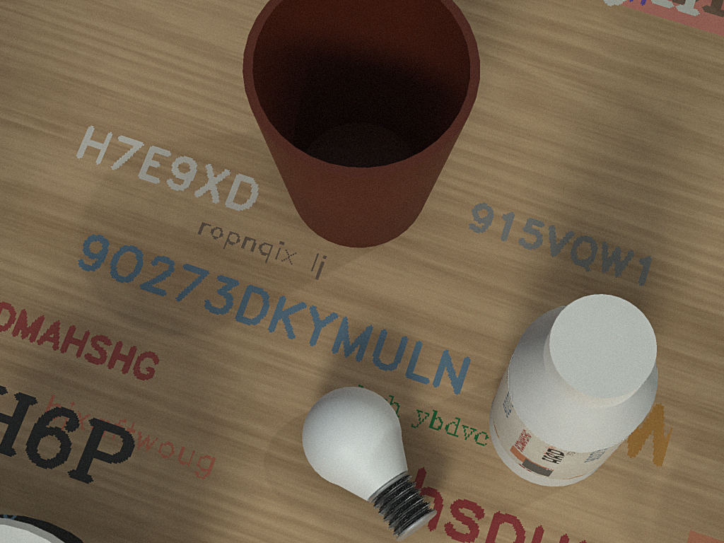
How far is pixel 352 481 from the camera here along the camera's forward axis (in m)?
0.476

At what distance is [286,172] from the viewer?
0.462 metres

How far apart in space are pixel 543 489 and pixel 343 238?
111 mm

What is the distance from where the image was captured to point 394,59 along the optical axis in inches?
19.39

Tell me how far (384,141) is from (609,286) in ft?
0.320

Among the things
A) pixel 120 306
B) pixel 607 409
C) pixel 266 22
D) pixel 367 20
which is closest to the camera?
pixel 607 409

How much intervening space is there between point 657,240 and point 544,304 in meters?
0.048

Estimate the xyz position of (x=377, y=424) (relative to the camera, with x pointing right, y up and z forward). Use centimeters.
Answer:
(0.5, -5.0, 47.5)

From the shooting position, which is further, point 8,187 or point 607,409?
point 8,187

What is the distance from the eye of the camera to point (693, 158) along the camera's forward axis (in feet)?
1.765

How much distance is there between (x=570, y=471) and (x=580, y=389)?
7.7 cm

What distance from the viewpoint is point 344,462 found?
473 mm

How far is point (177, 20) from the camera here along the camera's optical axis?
0.553m

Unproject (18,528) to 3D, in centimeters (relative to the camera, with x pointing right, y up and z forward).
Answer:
(-9.5, -7.1, 39.9)

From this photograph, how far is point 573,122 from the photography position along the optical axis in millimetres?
542

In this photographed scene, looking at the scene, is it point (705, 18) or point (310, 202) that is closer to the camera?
point (310, 202)

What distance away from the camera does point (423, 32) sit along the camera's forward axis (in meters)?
0.469
